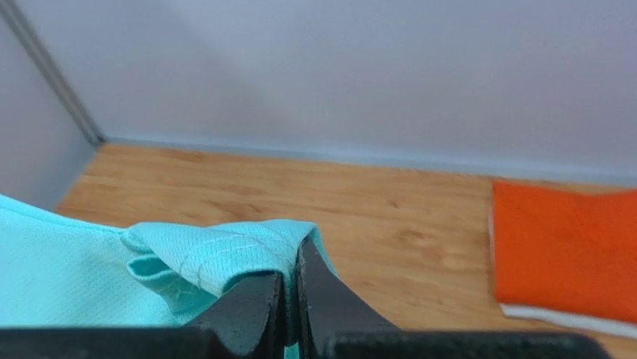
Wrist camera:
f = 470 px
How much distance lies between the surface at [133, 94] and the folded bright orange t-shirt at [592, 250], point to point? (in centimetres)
87.2 cm
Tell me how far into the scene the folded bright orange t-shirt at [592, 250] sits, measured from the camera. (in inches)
25.9 in
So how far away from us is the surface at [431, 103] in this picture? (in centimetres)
79.0 cm
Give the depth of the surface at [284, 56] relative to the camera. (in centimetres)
80.0 cm
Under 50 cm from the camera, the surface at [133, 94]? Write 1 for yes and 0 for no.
0
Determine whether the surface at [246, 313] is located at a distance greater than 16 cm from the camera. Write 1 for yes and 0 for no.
0
